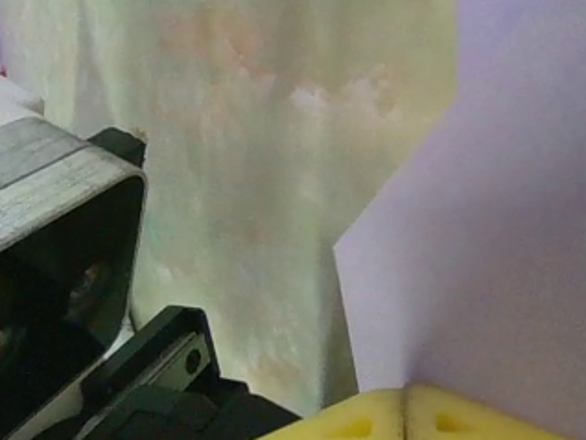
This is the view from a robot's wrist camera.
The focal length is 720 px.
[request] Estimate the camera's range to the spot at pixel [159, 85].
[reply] 25.5 centimetres
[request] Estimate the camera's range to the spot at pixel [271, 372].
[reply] 21.6 centimetres
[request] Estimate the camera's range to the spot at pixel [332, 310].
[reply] 17.1 centimetres
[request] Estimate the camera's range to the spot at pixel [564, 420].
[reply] 9.9 centimetres
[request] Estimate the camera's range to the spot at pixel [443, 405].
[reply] 8.5 centimetres
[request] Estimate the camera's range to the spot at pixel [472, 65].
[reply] 10.4 centimetres
